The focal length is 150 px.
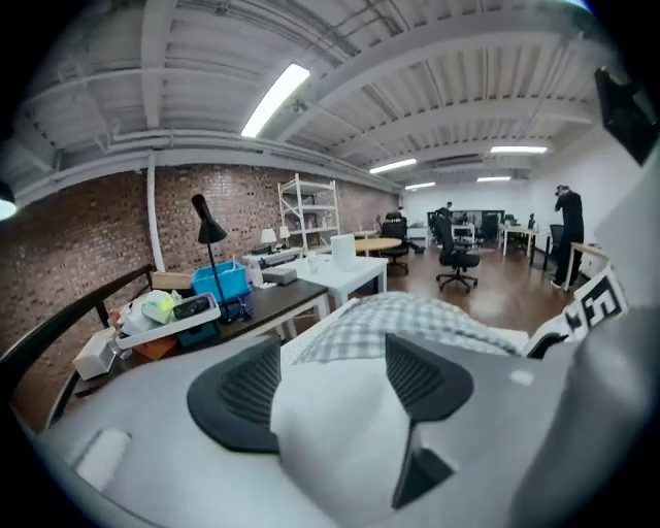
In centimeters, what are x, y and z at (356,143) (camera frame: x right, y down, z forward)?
(46.0, -247.1, 285.0)

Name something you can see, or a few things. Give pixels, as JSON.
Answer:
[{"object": "bare white pillow", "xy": [341, 432]}, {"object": "checked cloth", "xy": [402, 316]}]

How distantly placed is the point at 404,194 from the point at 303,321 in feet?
18.563

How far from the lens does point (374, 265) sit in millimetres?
1062

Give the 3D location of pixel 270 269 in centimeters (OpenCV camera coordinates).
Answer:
(-43.0, 6.4, 100.7)

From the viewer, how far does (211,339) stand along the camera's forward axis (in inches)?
16.58

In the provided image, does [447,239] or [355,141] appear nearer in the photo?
[447,239]

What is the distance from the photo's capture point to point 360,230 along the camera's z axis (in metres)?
4.670

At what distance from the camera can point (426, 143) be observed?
297.2 centimetres

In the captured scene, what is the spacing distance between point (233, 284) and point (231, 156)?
2.562 metres

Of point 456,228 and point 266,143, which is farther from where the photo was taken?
point 456,228

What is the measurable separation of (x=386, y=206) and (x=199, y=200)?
6.224 m

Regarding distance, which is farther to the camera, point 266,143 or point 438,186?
point 438,186

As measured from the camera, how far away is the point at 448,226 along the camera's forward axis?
7.019 ft

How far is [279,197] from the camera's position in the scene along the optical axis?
107.33 inches

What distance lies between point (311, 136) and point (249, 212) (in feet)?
6.307

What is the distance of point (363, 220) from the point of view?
4774mm

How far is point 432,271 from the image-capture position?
277.7cm
